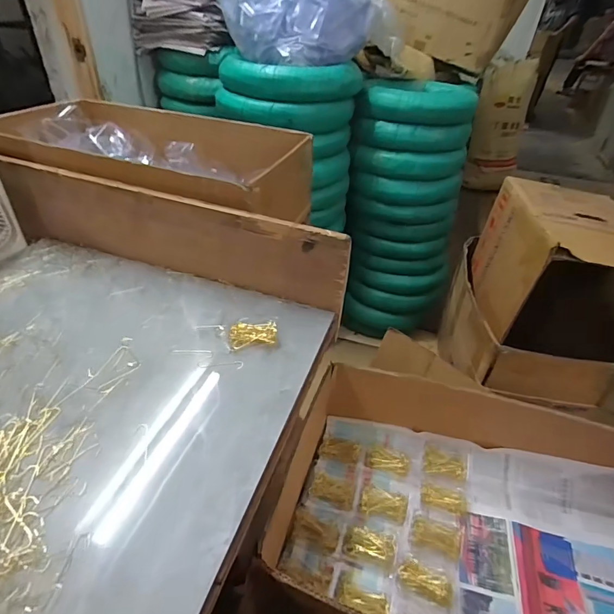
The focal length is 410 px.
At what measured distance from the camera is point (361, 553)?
1.984ft

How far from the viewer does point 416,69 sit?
6.024 ft

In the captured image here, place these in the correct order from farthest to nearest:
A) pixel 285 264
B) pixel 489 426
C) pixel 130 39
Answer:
pixel 130 39 > pixel 489 426 > pixel 285 264

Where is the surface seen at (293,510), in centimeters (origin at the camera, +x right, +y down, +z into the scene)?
(-2.2, 31.9, 63.9)

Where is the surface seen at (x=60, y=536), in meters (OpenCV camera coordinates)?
(-0.235, 0.219, 0.388)

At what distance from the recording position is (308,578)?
574mm

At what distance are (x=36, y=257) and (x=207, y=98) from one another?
3.266 feet

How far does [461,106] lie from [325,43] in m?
0.486

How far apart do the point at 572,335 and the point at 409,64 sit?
4.516 ft

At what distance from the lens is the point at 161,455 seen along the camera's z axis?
46.9cm

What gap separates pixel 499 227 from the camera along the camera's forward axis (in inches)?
51.52

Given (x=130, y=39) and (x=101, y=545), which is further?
(x=130, y=39)

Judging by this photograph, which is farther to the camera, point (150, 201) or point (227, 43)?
point (227, 43)

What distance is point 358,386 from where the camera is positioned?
72.4 cm

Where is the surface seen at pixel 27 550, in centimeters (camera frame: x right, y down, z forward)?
(-25.8, 22.6, 37.8)

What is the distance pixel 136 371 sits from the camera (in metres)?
0.564

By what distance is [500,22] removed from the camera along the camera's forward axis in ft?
5.476

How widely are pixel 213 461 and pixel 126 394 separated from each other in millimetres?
158

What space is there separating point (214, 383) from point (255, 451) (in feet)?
0.400

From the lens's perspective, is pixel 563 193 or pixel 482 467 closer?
pixel 482 467

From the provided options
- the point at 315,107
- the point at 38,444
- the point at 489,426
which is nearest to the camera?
the point at 38,444

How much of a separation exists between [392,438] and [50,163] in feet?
2.679

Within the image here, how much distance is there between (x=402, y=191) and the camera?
1.480 meters
